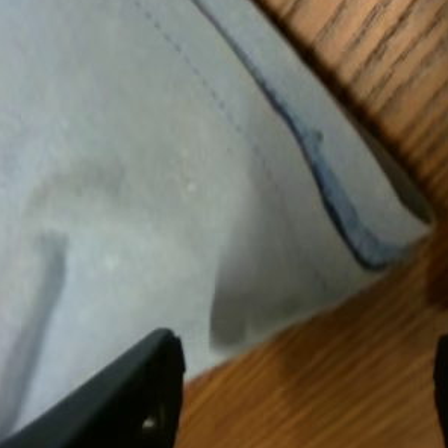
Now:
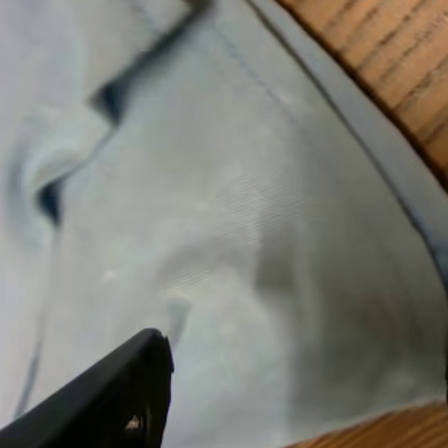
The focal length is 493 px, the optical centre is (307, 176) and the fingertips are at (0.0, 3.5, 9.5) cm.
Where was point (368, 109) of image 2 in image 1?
out of view
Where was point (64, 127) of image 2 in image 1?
out of view
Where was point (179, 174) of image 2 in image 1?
[32, 86]
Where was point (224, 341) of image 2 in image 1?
[110, 275]
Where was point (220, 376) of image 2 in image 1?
[109, 316]
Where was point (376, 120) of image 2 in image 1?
out of view
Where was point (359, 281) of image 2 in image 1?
[231, 184]
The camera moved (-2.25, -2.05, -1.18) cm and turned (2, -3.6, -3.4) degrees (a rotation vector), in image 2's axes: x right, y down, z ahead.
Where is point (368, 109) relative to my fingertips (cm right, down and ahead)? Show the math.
Match in image 1: out of view, so can't triangulate
Estimated depth ≈ 10.6 cm
Right of the camera = (x - centre x) × depth / focal length = (368 - 307) × 10.6 / 493 = 1.3 cm
Down from the camera = (y - centre y) × depth / focal length = (109 - 176) × 10.6 / 493 = -1.4 cm
Offset = (right, down, depth) - fingertips = (1.3, -1.4, 10.6) - (0.0, 3.5, 9.5) = (1.3, -4.9, 1.1) cm
Between the fingers? no
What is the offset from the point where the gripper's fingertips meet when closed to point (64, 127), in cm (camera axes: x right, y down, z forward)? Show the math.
Match in image 1: out of view, so can't triangulate
Estimated depth ≈ 14.2 cm
Right of the camera = (x - centre x) × depth / focal length = (64 - 307) × 14.2 / 493 = -7.0 cm
Down from the camera = (y - centre y) × depth / focal length = (127 - 176) × 14.2 / 493 = -1.4 cm
Offset = (right, down, depth) - fingertips = (-7.0, -1.4, 14.2) - (0.0, 3.5, 9.5) = (-7.0, -4.9, 4.7) cm
Between the fingers? no
